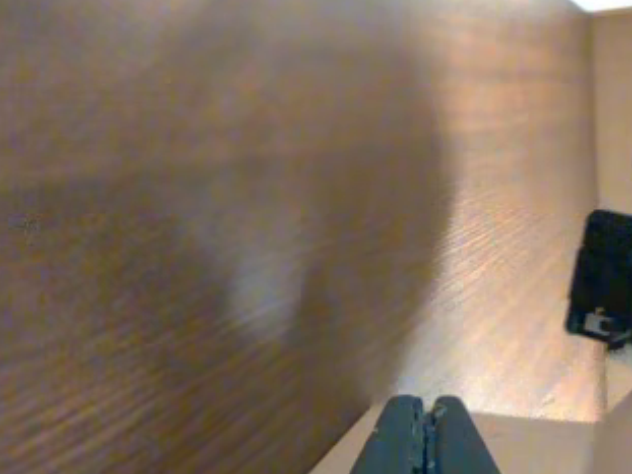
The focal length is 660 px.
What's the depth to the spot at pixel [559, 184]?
Looks like 65.3 cm.
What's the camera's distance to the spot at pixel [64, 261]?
Looks like 17.1 cm.
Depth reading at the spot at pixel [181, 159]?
The spot at pixel [181, 159] sits about 20.4 cm away.
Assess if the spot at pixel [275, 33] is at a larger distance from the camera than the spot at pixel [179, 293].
Yes
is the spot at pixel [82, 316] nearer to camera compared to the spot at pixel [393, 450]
No
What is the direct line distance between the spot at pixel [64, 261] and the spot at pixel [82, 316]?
Looks like 1.5 cm.
